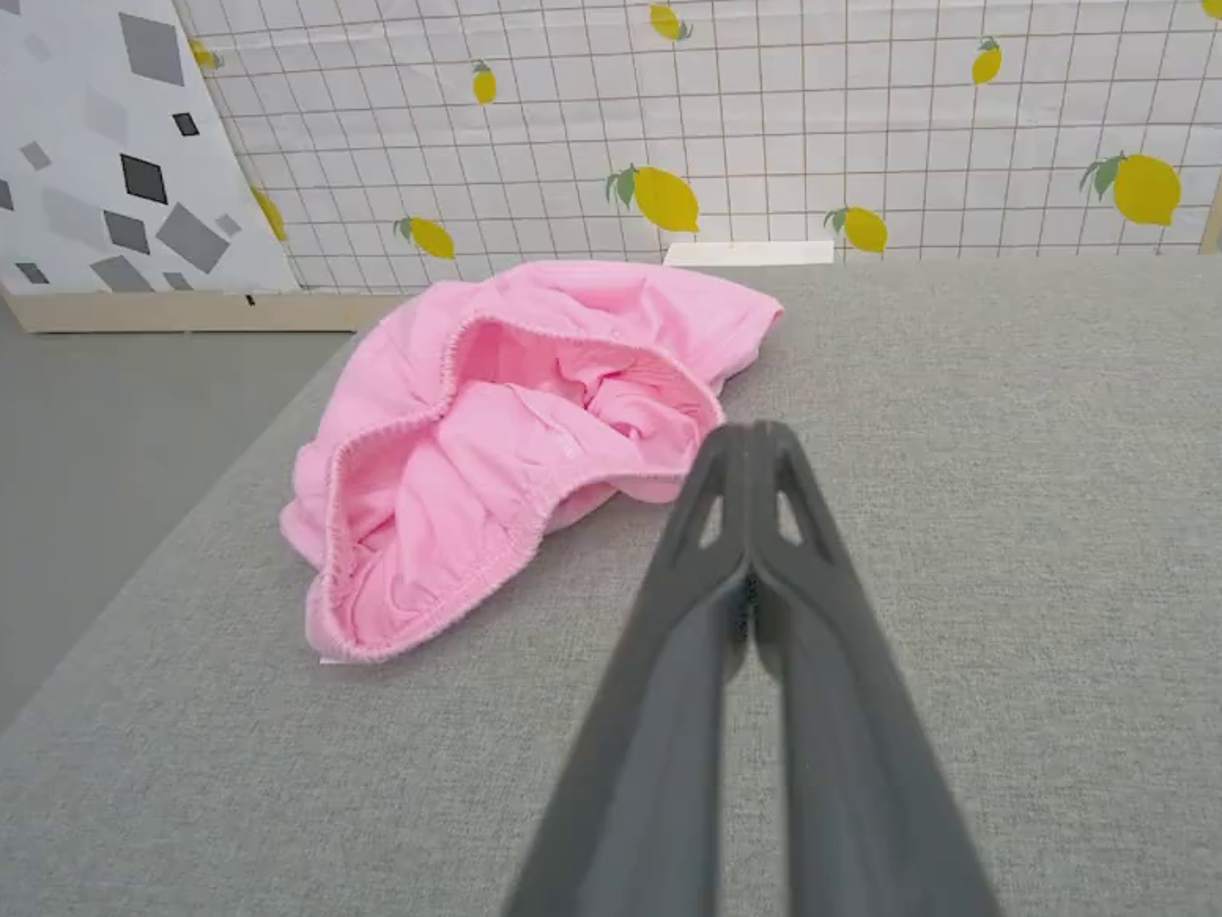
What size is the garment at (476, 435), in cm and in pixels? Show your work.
Physical size ≈ 21.5 cm
Opposite edges: (290, 543), (738, 285)
Size in pixels = √((738 − 290)² + (543 − 285)²) = 517 px
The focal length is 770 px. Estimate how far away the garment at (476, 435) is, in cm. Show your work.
Distance = focal length × physical size / size in pixels = 770 × 21.5 / 517 = 32.0 cm
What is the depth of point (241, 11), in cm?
89.0
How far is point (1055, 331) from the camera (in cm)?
38.7
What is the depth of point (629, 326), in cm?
35.1
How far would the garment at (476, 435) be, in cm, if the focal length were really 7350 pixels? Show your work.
Distance = focal length × physical size / size in pixels = 7350 × 21.5 / 517 = 305.7 cm
